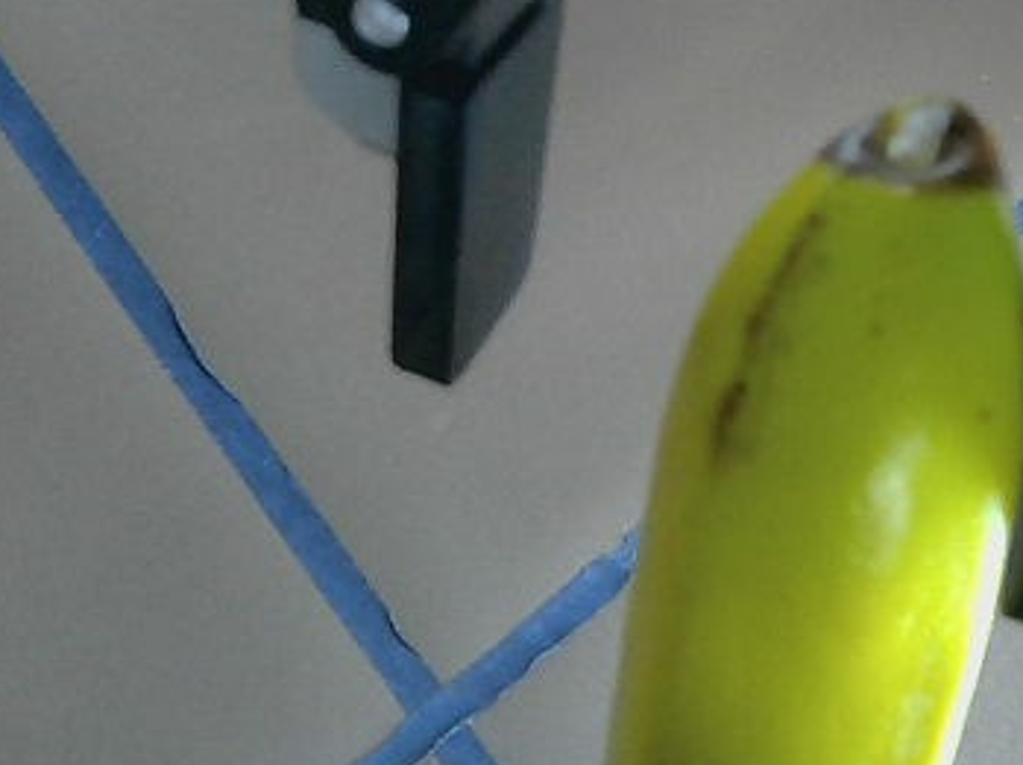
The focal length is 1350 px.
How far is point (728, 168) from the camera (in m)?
0.397
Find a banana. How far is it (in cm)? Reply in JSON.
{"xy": [842, 444], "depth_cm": 11.1}
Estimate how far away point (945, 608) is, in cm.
11.4
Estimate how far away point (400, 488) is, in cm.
31.7
